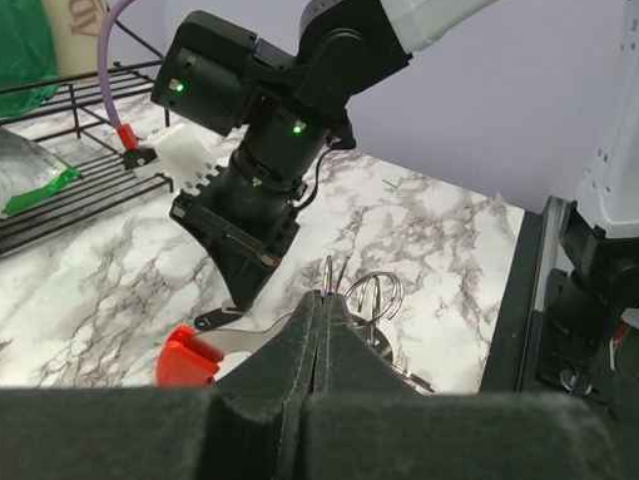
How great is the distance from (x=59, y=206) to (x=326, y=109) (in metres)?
0.39

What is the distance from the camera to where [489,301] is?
0.55 m

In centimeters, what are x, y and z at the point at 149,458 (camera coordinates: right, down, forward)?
(-1.1, 1.4, 3.2)

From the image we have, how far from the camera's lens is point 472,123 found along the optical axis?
0.76 metres

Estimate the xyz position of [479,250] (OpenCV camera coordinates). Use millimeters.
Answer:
(209, 13, 631)

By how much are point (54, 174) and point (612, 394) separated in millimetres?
585

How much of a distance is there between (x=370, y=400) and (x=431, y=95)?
2.590 ft

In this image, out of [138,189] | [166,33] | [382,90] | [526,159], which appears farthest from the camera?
[166,33]

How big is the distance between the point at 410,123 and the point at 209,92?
20.86 inches

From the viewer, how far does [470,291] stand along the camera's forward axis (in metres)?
0.56

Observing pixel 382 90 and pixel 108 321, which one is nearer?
pixel 108 321

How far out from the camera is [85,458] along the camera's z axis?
0.105ft

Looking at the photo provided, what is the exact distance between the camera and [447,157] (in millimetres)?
801

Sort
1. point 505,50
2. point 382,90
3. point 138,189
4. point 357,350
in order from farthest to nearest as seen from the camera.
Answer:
point 382,90
point 505,50
point 138,189
point 357,350

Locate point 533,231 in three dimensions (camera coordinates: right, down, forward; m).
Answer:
(0.308, -0.013, 0.690)

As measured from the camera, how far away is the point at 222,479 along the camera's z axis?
0.04m

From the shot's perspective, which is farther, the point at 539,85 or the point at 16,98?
the point at 539,85

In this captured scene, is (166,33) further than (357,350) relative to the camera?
Yes

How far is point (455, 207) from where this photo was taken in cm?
71.3

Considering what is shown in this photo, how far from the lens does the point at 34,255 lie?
0.51 meters

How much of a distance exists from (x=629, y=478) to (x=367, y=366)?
420 mm

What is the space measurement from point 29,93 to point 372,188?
1.439 ft

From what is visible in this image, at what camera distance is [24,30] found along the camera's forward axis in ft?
1.42
